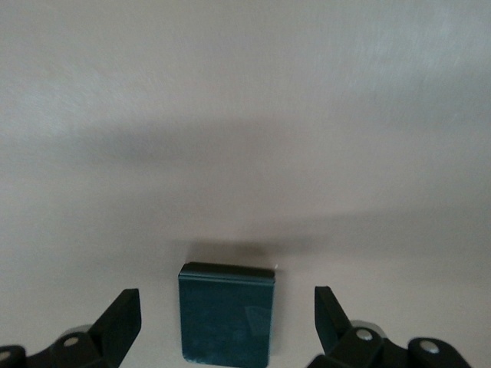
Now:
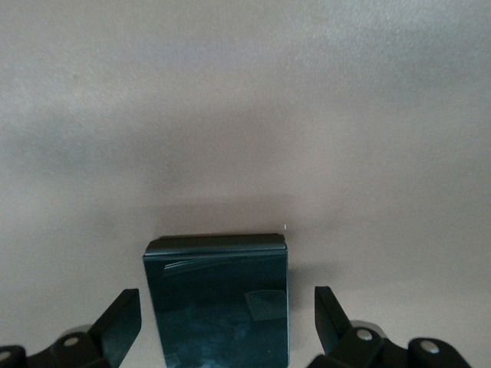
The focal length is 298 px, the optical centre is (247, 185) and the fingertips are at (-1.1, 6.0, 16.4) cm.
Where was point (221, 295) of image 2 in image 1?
[227, 307]
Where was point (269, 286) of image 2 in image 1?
[261, 304]
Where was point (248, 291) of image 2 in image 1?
[247, 306]
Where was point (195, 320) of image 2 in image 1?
[207, 323]
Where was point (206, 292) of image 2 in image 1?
[218, 304]
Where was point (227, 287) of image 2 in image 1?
[232, 302]
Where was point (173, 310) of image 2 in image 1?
[193, 314]
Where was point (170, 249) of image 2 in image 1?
[196, 272]
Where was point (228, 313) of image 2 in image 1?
[230, 321]
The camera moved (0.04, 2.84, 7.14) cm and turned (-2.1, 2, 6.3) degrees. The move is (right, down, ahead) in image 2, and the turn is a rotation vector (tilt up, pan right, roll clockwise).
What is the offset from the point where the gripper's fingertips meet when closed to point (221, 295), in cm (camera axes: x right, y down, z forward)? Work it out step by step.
Match in image 1: (227, 307)
Lens distortion: small
Without the rotation = (227, 307) rotated by (2.1, -2, -6.3) degrees = (230, 297)
Parallax in x = 230 - 221 = 9 px, too small to triangulate
Depth ≈ 15.3 cm
Right of the camera = (x - centre x) * depth / focal length = (221 - 247) * 15.3 / 298 = -1.3 cm
Down from the camera = (y - centre y) * depth / focal length = (295 - 185) * 15.3 / 298 = 5.6 cm
From the fingertips = (right, down, depth) - fingertips = (-1.3, 5.6, 15.3) - (-1.1, 6.0, 16.4) = (-0.2, -0.4, -1.1) cm
Would the fingertips close on that exact spot? yes
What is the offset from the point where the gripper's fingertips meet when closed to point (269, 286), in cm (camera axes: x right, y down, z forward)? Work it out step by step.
Match in image 1: (261, 304)
Lens distortion: small
Without the rotation = (261, 304) rotated by (2.1, -2, -6.3) degrees = (263, 290)
Parallax in x = 263 - 269 = -6 px, too small to triangulate
Depth ≈ 15.1 cm
Right of the camera = (x - centre x) * depth / focal length = (269 - 247) * 15.1 / 298 = 1.1 cm
Down from the camera = (y - centre y) * depth / focal length = (286 - 185) * 15.1 / 298 = 5.1 cm
From the fingertips = (right, down, depth) - fingertips = (1.1, 5.1, 15.1) - (-1.1, 6.0, 16.4) = (2.2, -0.9, -1.3) cm
Would the fingertips close on that exact spot? maybe
